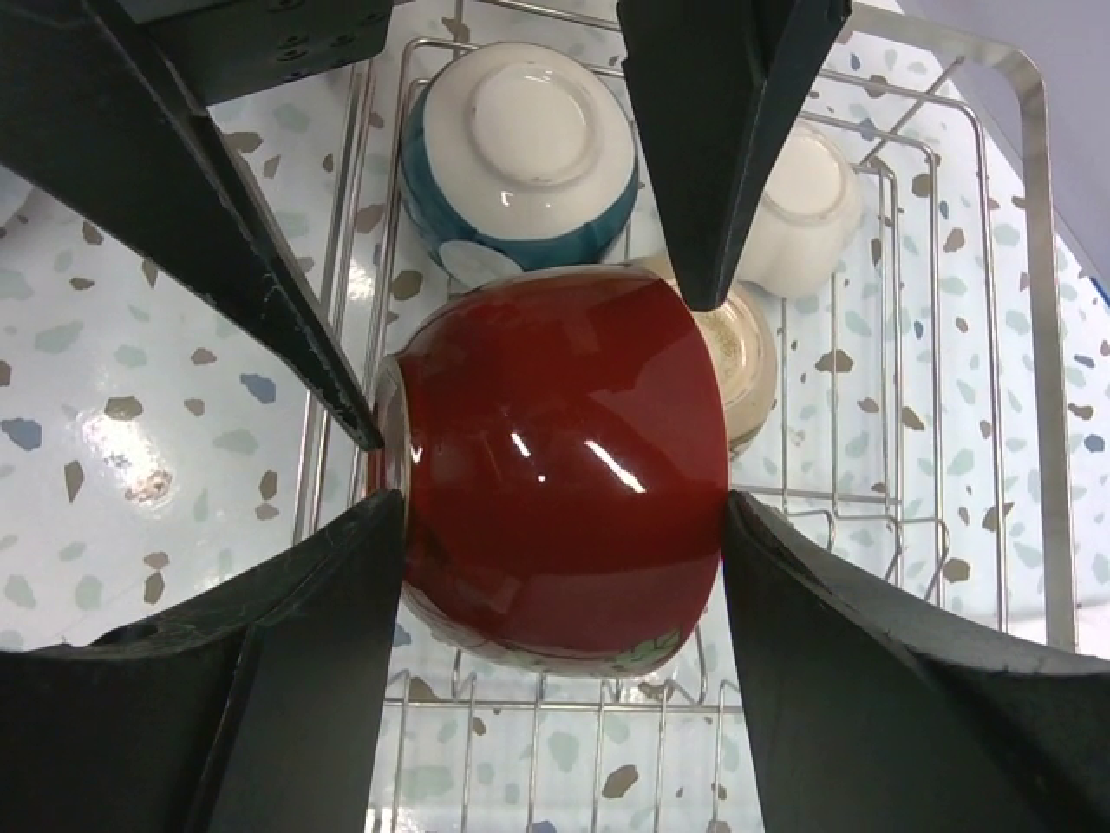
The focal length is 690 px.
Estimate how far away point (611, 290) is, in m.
0.158
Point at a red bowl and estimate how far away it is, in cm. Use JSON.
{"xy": [554, 460], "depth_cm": 13.9}
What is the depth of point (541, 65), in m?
0.290
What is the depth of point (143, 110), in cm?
8.0
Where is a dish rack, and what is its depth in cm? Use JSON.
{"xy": [1046, 346], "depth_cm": 30.1}
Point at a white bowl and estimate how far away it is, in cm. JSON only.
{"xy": [805, 214], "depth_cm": 33.3}
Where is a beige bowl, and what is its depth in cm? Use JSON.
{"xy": [744, 356], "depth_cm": 28.6}
